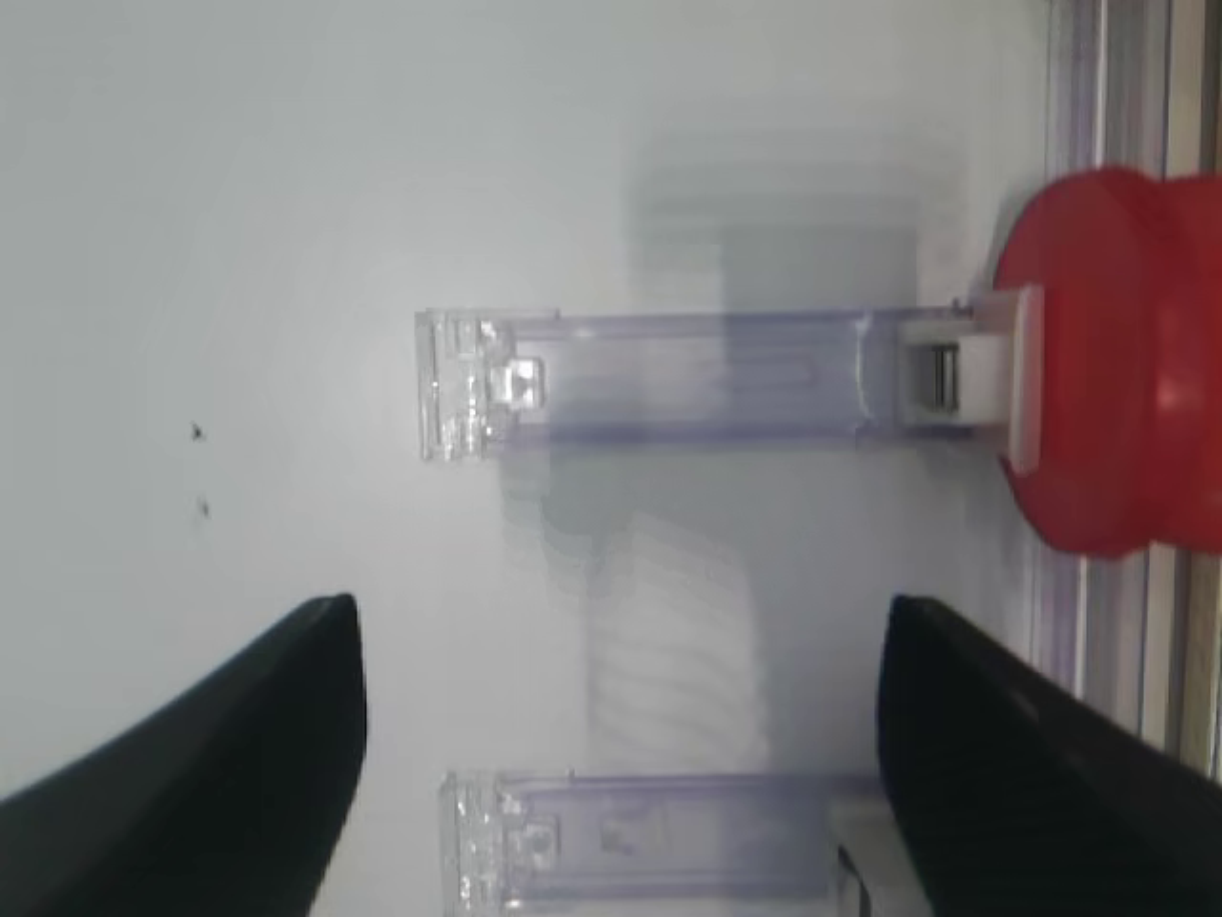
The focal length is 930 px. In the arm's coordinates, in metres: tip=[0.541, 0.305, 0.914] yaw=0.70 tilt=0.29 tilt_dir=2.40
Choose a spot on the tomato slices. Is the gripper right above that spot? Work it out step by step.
Tomato slices: at (1117, 363)
Going straight down, the gripper lands at: (632, 473)
Offset right in the picture ≈ 0.093 m
Offset up in the picture ≈ 0.031 m
Picture right, in the arm's axes = (cos(yaw), sin(yaw)) = (cos(0.70), sin(0.70)) = (0.765, 0.644)
Picture up, in the arm's axes = (-sin(yaw), cos(yaw)) = (-0.644, 0.765)
Move = offset right × picture right + offset up × picture up = 0.093 × (0.765, 0.644) + 0.031 × (-0.644, 0.765) = (0.051, 0.084) m
New position = tip + move = (0.541, 0.305) + (0.051, 0.084) = (0.592, 0.389) m
Distance to move = √(0.051² + 0.084²) = 0.098 m
Lined up (within 0.02 m)? 0.098 ≥ 0.02, so no
